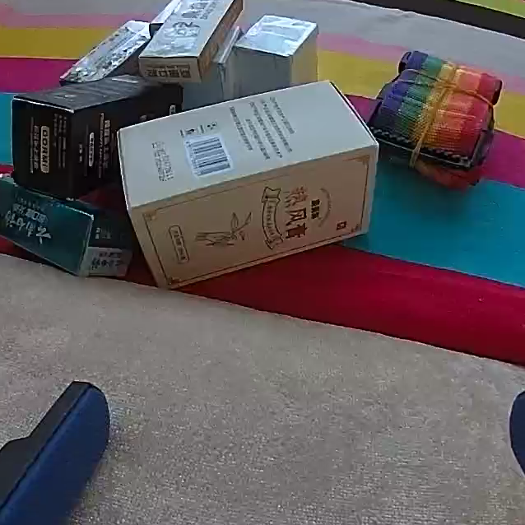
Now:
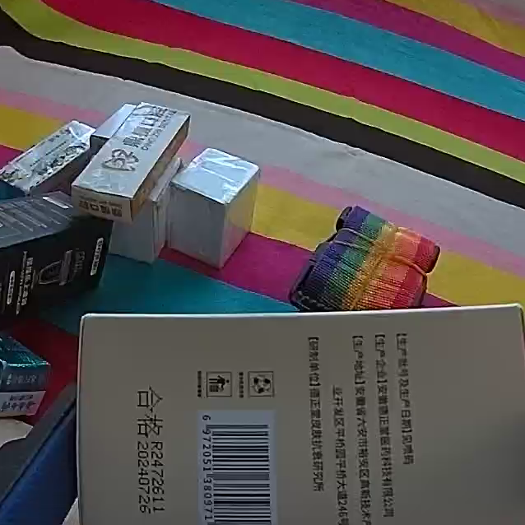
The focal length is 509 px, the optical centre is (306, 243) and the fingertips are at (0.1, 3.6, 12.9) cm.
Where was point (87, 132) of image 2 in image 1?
[145, 26]
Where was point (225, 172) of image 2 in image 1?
[284, 31]
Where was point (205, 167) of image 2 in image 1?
[264, 30]
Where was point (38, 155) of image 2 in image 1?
[100, 53]
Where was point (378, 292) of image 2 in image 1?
[446, 119]
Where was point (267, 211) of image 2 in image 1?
[330, 70]
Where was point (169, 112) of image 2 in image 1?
out of view
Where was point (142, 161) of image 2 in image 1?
[203, 27]
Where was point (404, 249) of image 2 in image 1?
[467, 82]
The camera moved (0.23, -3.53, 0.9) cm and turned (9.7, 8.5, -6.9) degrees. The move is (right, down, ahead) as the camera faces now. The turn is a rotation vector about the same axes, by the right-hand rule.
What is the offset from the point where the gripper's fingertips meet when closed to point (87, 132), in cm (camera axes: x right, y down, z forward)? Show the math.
In image 1: (145, 26)
Lens distortion: too large to triangulate
Estimated depth ≈ 29.5 cm
Right of the camera ≈ -13.8 cm
Down from the camera ≈ -7.0 cm
Offset = (right, down, depth) − fingertips = (-13.8, -7.0, 29.5) − (0.1, 3.6, 12.9) = (-13.9, -10.6, 16.6) cm
Between the fingers? no
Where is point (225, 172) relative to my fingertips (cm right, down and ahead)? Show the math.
In image 1: (284, 31)
Lens distortion: too large to triangulate
Estimated depth ≈ 25.9 cm
Right of the camera = (x − centre x) × depth / focal length = (225 − 306) × 25.9 / 509 = -4.1 cm
Down from the camera = (y − centre y) × depth / focal length = (172 − 243) × 25.9 / 509 = -3.6 cm
Offset = (right, down, depth) − fingertips = (-4.1, -3.6, 25.9) − (0.1, 3.6, 12.9) = (-4.2, -7.2, 13.0) cm
Between the fingers? no
